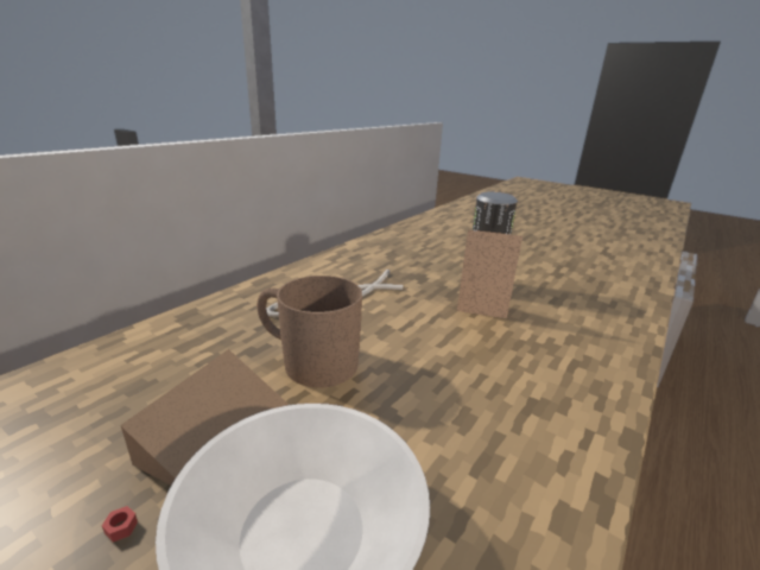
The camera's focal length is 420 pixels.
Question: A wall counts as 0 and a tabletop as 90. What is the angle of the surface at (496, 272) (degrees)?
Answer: about 0°

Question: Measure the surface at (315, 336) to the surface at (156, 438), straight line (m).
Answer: about 0.139 m

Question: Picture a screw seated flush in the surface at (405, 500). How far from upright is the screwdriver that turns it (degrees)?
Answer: about 46°

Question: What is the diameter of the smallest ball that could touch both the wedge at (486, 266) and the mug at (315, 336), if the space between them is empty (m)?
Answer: about 0.162 m

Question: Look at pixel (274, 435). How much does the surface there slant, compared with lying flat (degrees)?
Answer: about 46°

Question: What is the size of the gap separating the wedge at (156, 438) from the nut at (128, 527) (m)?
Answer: about 0.027 m

